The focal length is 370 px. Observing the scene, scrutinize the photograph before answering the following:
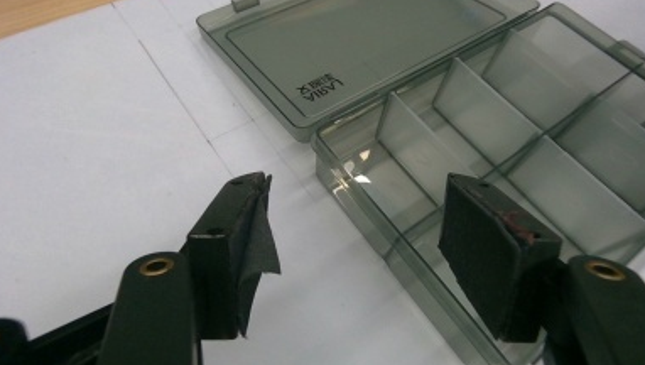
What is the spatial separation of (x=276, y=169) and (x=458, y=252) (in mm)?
136

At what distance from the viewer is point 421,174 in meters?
0.206

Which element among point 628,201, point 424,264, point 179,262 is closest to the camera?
point 179,262

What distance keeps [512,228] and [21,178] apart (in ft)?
0.788

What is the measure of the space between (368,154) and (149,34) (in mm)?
179

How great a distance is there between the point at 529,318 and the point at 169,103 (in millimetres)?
222

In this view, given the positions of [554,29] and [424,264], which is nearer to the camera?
[424,264]

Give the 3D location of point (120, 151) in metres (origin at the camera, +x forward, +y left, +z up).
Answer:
(0.212, 0.117, 0.018)

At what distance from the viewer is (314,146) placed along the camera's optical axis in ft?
0.588

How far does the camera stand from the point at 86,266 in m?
0.179

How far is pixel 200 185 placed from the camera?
0.670 feet

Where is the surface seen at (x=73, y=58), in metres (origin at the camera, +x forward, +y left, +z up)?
(0.244, 0.167, 0.083)

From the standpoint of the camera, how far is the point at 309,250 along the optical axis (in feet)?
0.625

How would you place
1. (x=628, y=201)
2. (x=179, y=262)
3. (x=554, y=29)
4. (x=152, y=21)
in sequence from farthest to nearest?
(x=152, y=21) > (x=554, y=29) > (x=628, y=201) > (x=179, y=262)

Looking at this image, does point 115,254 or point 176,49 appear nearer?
point 115,254

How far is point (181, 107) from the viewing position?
230 millimetres

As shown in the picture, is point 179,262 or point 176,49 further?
point 176,49

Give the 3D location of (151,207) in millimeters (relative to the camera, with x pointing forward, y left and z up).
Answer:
(196, 92, -13)

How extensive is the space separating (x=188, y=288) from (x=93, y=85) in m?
0.226

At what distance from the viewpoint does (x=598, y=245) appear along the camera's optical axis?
0.613ft

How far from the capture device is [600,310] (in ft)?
0.186

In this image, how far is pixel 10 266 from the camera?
0.177m

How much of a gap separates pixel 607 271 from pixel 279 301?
139 millimetres
